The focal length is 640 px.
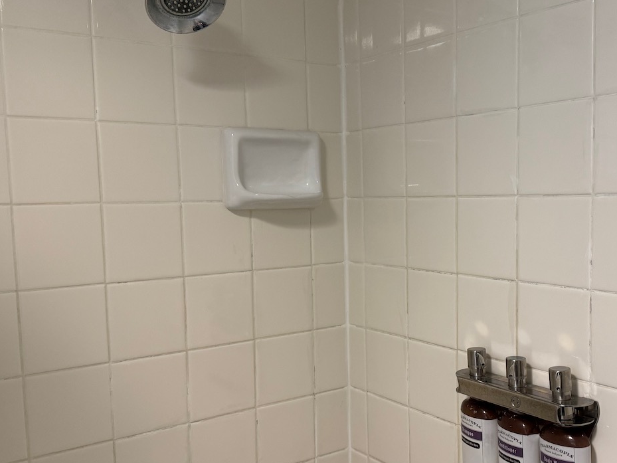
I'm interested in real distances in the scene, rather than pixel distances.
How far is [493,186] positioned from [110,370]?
2.63 ft

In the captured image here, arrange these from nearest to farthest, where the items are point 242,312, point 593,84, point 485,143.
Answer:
1. point 593,84
2. point 485,143
3. point 242,312

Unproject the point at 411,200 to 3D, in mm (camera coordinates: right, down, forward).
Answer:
(216, -65, 1328)

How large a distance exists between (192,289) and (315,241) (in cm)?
31

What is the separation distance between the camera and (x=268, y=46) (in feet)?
4.66

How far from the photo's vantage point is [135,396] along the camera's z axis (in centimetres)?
129

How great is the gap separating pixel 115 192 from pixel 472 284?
0.70m

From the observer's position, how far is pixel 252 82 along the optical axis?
1.40m

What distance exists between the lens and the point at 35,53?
1192mm

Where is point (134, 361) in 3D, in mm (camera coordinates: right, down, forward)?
(-338, 256, 1285)

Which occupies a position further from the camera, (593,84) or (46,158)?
(46,158)

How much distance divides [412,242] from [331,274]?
0.26 m

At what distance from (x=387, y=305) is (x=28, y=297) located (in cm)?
71

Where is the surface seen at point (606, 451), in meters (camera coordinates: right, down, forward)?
(0.47, 0.34, 0.96)

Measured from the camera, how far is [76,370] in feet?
4.05

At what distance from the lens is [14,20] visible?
1.17 metres

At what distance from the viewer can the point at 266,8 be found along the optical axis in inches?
55.8

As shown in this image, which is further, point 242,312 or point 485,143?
point 242,312

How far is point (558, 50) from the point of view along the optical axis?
101 centimetres

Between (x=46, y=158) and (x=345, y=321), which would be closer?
(x=46, y=158)

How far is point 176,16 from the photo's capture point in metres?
1.16

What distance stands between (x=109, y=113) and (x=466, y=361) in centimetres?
83

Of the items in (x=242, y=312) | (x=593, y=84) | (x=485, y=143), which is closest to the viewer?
(x=593, y=84)
